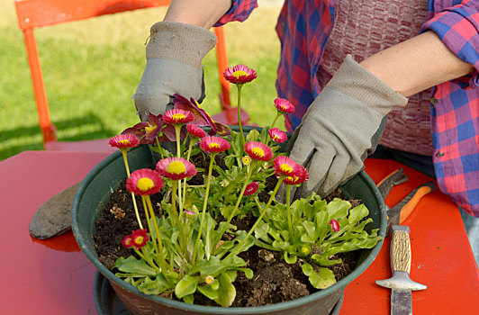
**Tell me how far into the scene the gray trowel sits, measured from the camera. (Unit: m) Return JSON.**
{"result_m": 0.956}

**Width of the right gardening glove @ (342, 127) greater than 0.04 m? Return JSON.**
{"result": true}

**Width of the plant stem @ (203, 206) please. (Unit: m) Return JSON.**
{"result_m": 0.003}

**Guess the length of the plant stem @ (203, 206). (Unit: m) Return JSON.**
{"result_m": 0.116}

**What's the depth of the right gardening glove @ (342, 127) in this frame, in m? Return JSON.**
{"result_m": 0.853}

